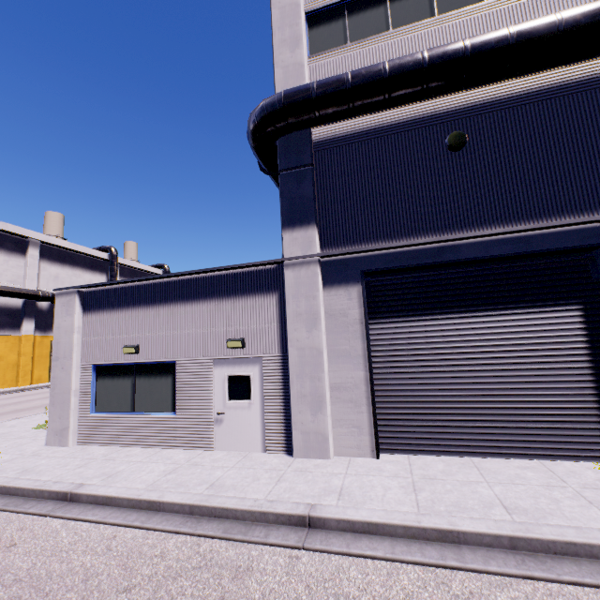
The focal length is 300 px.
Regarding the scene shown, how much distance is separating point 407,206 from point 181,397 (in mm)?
7945

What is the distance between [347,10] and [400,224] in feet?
22.1

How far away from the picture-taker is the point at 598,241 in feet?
20.6

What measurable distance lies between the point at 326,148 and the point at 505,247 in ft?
16.7

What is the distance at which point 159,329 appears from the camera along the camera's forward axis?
895 cm

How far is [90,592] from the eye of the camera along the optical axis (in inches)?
151

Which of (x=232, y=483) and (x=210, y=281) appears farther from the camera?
(x=210, y=281)

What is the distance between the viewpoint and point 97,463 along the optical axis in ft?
24.9

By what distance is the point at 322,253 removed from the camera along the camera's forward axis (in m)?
7.60

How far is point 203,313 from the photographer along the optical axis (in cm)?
862

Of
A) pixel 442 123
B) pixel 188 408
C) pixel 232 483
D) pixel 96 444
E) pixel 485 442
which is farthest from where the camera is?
pixel 96 444

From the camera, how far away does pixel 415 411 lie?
7098 millimetres

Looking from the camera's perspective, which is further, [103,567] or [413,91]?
[413,91]

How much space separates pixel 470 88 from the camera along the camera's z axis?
6.90 meters

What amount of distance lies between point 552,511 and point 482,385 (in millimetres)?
2594

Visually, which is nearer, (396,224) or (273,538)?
(273,538)

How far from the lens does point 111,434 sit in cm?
897

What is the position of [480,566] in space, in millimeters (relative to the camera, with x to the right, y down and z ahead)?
(2291, 3386, 3809)

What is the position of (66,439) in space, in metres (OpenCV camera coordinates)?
(-7.13, 4.24, 9.14)

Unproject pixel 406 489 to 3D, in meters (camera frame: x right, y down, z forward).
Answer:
(1.93, 3.44, 5.43)

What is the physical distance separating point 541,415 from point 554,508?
233cm

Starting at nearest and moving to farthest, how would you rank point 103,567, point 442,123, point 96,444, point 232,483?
point 103,567
point 232,483
point 442,123
point 96,444

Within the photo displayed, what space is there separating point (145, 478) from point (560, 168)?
37.3 ft
